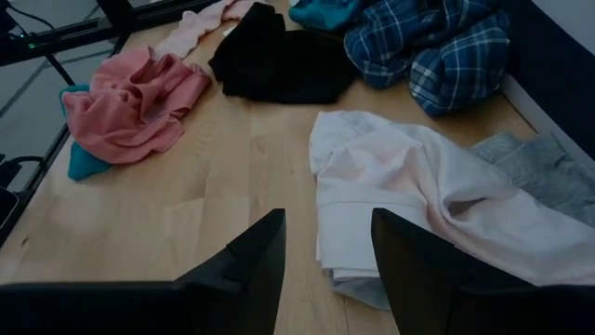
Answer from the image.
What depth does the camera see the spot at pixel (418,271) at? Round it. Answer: Maybe 7 cm.
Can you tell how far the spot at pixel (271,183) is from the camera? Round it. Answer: The depth is 27 cm.
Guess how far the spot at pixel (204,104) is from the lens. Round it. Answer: Its depth is about 38 cm.
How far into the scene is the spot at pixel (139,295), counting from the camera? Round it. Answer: It's roughly 4 cm from the lens.
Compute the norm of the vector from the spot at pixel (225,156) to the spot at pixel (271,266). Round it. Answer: Somewhere around 24 cm.
